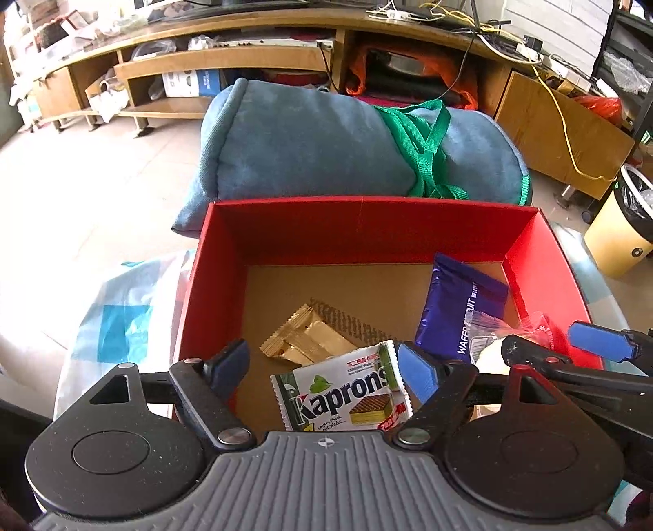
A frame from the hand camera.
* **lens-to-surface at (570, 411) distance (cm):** 5.7
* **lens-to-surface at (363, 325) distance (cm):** 23.3
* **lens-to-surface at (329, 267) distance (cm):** 26.1
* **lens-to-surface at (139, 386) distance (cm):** 7.4
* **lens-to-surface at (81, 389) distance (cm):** 18.9
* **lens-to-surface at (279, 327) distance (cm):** 23.1
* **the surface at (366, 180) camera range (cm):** 24.7
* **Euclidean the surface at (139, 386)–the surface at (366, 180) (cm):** 22.6
